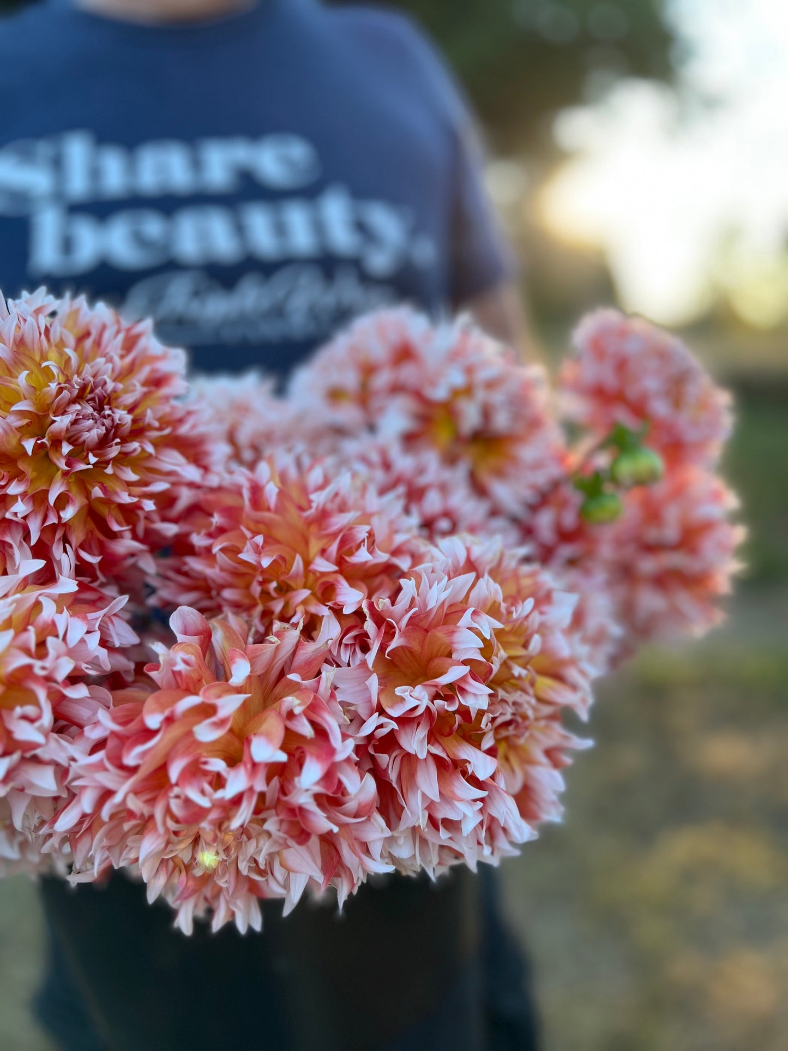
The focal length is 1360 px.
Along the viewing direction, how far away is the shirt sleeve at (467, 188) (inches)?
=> 44.2
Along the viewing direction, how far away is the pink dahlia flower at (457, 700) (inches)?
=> 21.7
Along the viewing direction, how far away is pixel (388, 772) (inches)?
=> 21.7
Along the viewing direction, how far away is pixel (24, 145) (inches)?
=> 36.7
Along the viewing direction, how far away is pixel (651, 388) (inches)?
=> 28.4
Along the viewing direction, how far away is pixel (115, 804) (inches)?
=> 20.7
